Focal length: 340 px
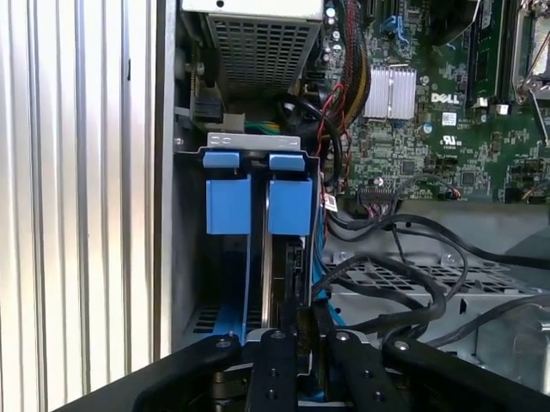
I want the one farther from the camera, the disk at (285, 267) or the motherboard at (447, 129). motherboard
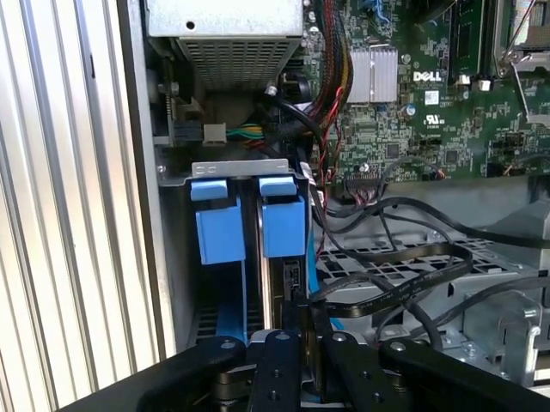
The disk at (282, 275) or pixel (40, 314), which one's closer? disk at (282, 275)
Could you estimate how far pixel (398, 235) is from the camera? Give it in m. 0.339
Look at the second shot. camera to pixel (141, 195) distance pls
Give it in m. 0.143
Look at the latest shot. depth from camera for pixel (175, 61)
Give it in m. 0.165
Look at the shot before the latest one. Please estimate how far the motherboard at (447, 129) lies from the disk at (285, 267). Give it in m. 0.228
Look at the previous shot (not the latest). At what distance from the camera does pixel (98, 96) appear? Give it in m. 0.293
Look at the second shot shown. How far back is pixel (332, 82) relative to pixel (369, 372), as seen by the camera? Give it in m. 0.142
